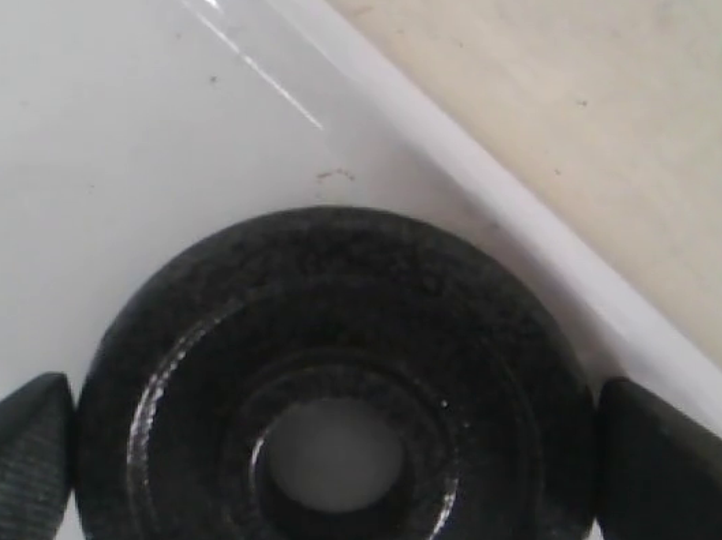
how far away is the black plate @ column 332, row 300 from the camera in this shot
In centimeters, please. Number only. 10.8
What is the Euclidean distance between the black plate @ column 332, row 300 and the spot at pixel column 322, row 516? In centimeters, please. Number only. 4.0
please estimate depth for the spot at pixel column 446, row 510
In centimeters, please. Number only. 11.2
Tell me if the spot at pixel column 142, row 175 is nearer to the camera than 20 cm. yes
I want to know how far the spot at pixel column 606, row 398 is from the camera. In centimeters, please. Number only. 11.3
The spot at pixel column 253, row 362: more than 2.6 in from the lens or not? yes
